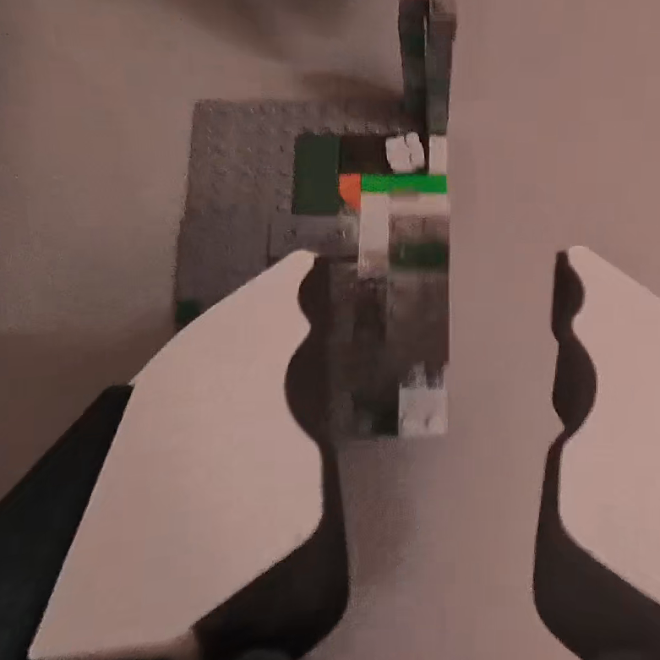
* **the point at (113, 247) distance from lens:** 271 mm
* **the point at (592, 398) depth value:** 87 mm
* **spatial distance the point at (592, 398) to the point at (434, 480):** 154 mm
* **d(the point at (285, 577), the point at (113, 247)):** 220 mm
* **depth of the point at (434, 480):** 235 mm
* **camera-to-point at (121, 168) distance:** 276 mm
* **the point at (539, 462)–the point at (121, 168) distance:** 192 mm
